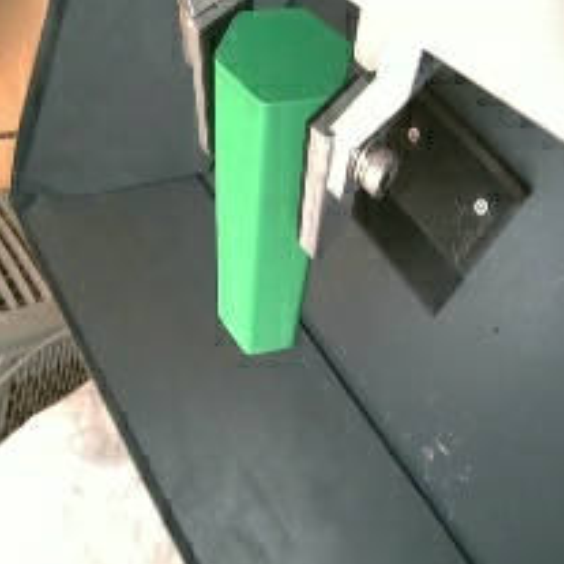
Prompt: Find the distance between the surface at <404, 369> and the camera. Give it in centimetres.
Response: 43.7cm

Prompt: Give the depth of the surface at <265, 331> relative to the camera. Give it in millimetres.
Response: 177mm

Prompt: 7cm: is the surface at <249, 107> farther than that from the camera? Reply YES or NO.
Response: YES

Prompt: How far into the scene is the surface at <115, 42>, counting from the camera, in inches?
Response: 17.5in

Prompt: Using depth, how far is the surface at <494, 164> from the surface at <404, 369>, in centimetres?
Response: 17.8cm

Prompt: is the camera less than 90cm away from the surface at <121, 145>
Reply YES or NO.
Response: YES

